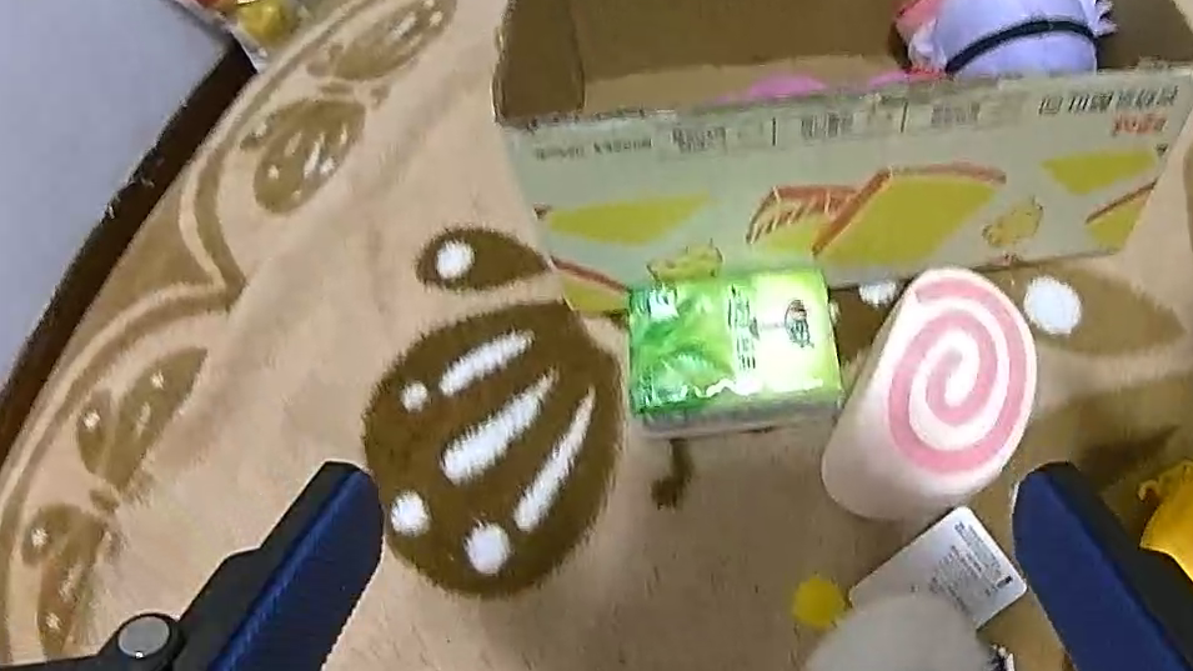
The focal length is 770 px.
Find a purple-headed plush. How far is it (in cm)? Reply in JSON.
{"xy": [1008, 35], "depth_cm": 27.6}
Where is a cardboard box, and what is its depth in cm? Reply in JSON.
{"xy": [833, 173], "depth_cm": 25.0}
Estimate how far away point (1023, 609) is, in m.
0.229
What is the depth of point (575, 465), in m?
0.281
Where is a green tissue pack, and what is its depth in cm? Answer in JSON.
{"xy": [727, 354], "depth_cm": 26.8}
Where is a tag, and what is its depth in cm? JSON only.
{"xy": [956, 565], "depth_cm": 23.7}
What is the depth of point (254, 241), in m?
0.389
